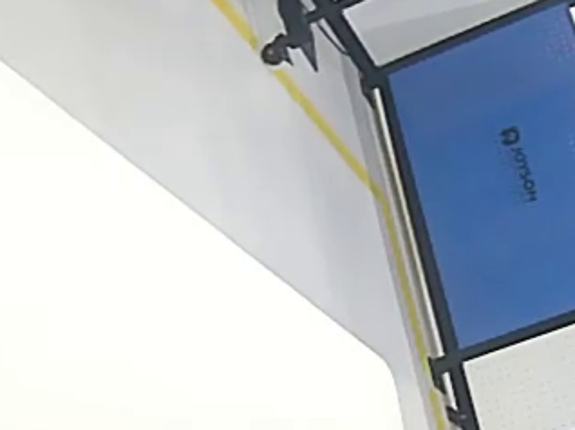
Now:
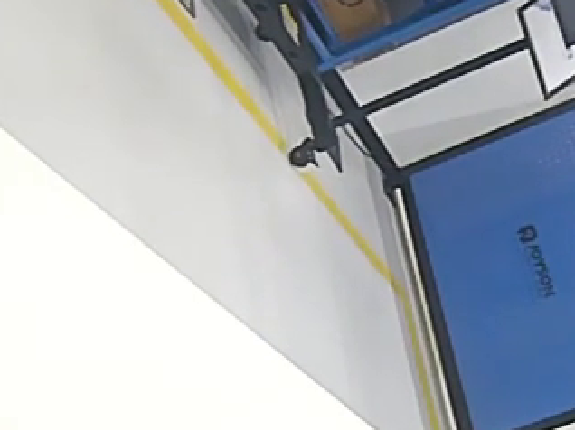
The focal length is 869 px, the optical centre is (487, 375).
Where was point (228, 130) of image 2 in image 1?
[196, 25]
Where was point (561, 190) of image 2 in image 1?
[545, 91]
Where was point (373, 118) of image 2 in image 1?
[349, 12]
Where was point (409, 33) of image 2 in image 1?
out of view
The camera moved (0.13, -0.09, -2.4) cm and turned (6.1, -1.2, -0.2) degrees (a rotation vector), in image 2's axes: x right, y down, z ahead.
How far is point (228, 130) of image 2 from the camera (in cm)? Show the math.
Same point in image 1: (196, 25)
Lens distortion: small
With the camera's turn undone = (196, 25) rotated by (-6.1, 1.2, 0.2) degrees = (227, 129)
Parallax in x = 227 − 228 = -1 px, too small to triangulate
Estimated depth ≈ 250.6 cm
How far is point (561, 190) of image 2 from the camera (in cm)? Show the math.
Same point in image 1: (545, 91)
Lens distortion: small
With the camera's turn undone = (545, 91) rotated by (-6.1, 1.2, 0.2) degrees = (562, 190)
Parallax in x = 562 − 561 = 1 px, too small to triangulate
Estimated depth ≈ 395.8 cm
